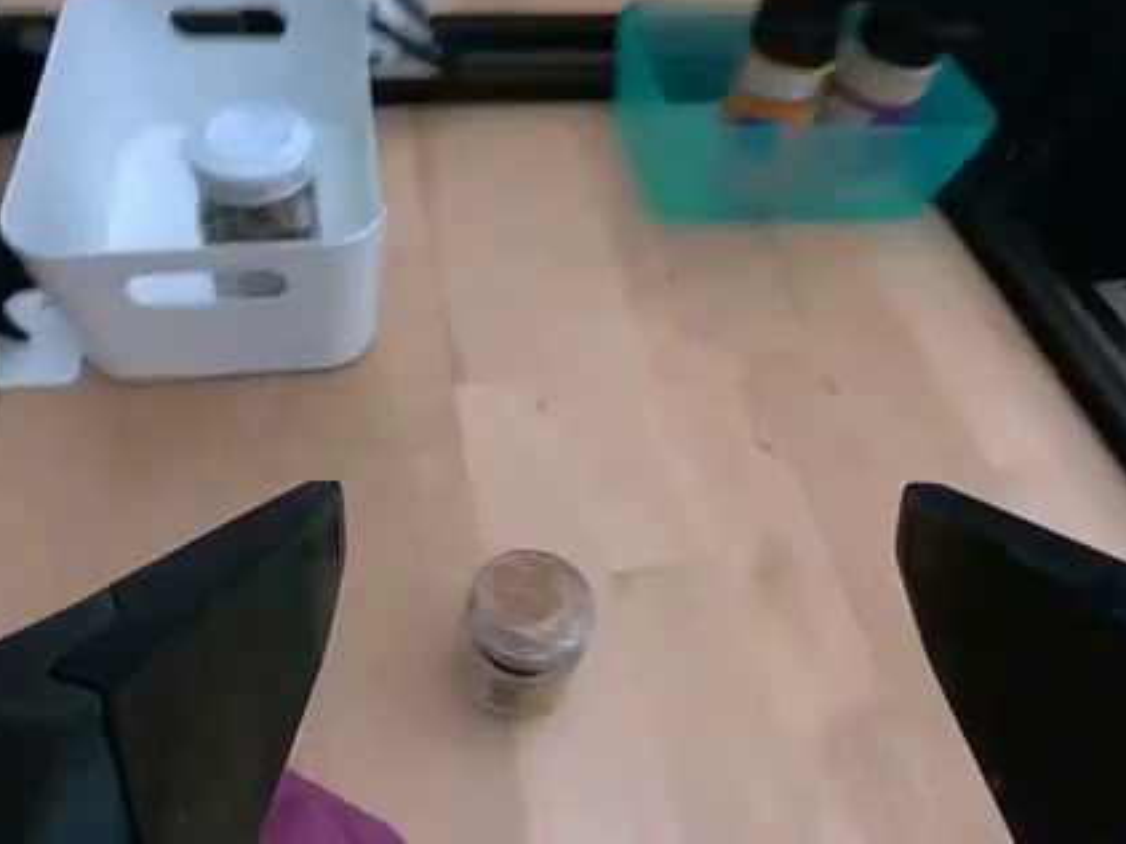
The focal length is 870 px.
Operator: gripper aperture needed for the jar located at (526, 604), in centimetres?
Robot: Something like 4 cm.
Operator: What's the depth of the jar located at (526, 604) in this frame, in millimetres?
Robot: I'd estimate 262 mm.
